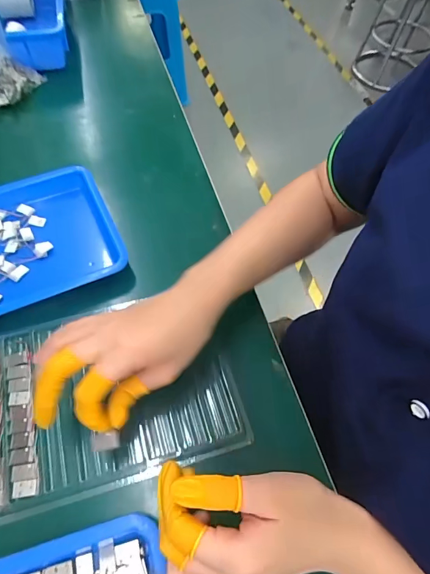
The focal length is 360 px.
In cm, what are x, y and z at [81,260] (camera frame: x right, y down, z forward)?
(-15.2, -2.9, 39.9)

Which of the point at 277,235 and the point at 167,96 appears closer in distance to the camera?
the point at 277,235

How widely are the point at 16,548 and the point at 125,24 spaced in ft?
2.666

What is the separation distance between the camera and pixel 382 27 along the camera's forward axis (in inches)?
83.33

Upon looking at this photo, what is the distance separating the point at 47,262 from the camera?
1.286 feet

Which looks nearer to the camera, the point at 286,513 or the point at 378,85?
the point at 286,513

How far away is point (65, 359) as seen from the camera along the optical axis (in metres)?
0.246

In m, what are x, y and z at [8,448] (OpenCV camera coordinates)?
(-0.174, 0.136, 0.290)

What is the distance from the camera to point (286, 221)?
0.359m

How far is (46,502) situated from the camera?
27.7cm

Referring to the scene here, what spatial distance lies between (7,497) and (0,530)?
0.076 ft

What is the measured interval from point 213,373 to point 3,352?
206 millimetres

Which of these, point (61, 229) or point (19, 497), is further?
point (61, 229)

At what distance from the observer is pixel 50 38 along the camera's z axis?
54.5cm

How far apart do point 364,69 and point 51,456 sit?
2.393 metres

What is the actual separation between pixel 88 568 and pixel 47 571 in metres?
0.029

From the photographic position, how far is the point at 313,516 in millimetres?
221

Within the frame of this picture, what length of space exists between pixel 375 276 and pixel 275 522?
0.161 metres

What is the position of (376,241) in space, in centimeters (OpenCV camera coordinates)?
(10.4, -2.9, 24.3)

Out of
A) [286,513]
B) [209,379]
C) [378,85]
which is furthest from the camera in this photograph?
[378,85]

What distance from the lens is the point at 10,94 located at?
517 millimetres

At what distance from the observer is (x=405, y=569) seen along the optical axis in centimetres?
21.9

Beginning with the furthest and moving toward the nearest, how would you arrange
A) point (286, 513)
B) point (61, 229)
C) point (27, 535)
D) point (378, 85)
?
point (378, 85)
point (61, 229)
point (27, 535)
point (286, 513)
